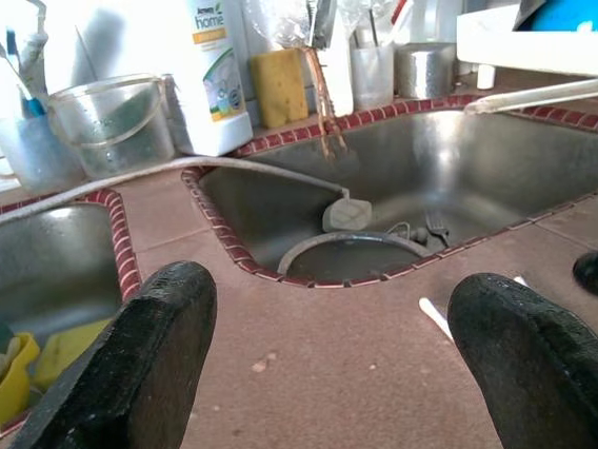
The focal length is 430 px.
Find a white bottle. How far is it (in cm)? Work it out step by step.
Position in the image: (211, 97)
Edge pixels: (174, 80), (238, 74)
Span in pixels = √((238 - 174)² + (80 - 74)²) = 64 px
Real span ≈ 7.0 cm
Depth = focal length × real span / span in pixels = 430 × 7.0 / 64 = 47.0 cm
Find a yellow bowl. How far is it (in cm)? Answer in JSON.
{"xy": [7, 401], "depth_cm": 36.4}
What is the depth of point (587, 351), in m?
0.065
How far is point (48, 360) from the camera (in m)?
0.412
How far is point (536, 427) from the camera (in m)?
0.071
